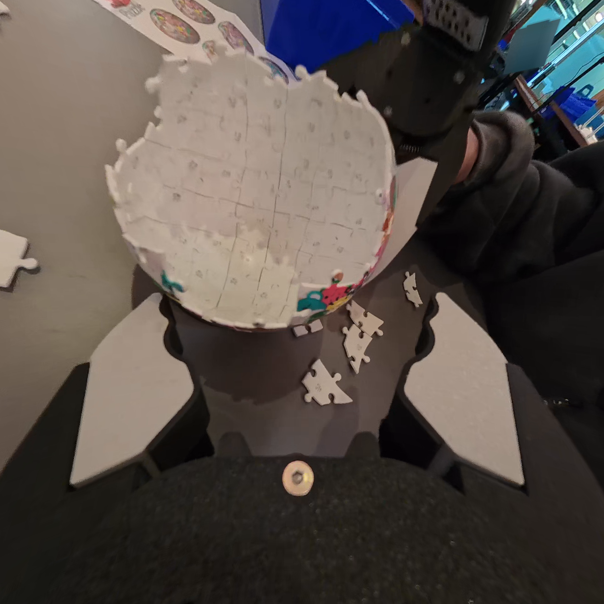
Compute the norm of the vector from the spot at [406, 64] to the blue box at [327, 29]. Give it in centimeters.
26.3 centimeters.
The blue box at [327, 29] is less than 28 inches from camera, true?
Yep.
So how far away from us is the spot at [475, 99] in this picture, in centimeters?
15.2 centimeters.
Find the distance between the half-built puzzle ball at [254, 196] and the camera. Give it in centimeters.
14.8 centimeters.
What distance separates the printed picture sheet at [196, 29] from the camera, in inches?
10.9 inches.
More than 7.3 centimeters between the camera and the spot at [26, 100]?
Yep.
